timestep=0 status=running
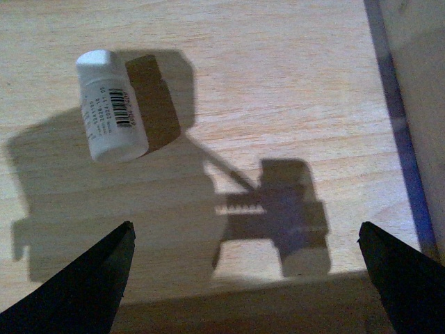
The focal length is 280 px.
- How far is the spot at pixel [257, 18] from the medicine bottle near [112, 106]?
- 10.7 cm
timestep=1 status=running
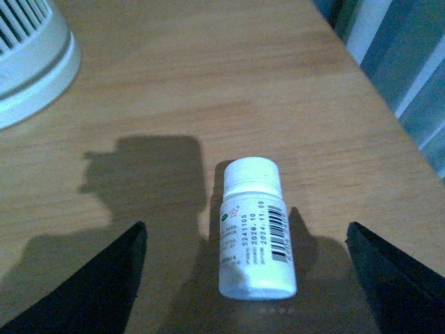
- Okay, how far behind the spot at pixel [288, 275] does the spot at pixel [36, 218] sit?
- 4.2 cm
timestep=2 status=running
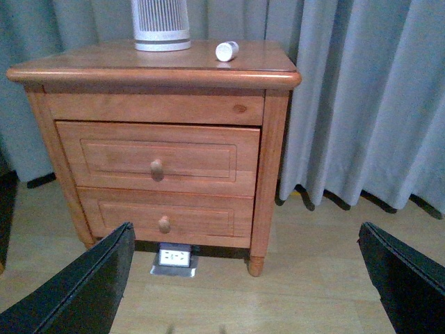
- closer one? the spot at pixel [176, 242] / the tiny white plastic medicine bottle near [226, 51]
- the tiny white plastic medicine bottle near [226, 51]
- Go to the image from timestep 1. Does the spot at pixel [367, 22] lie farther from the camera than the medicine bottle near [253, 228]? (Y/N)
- Y
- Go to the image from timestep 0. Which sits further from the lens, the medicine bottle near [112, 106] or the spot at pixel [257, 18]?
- the spot at pixel [257, 18]
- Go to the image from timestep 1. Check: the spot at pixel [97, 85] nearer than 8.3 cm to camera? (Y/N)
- N
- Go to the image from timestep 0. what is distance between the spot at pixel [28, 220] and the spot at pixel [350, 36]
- 21.8 cm
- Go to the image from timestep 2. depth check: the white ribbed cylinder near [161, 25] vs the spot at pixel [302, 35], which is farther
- the spot at pixel [302, 35]
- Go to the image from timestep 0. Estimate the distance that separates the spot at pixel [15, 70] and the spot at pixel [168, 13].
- 10.0 cm
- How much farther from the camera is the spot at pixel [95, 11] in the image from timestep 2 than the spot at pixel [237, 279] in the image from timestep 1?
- 64.2 cm
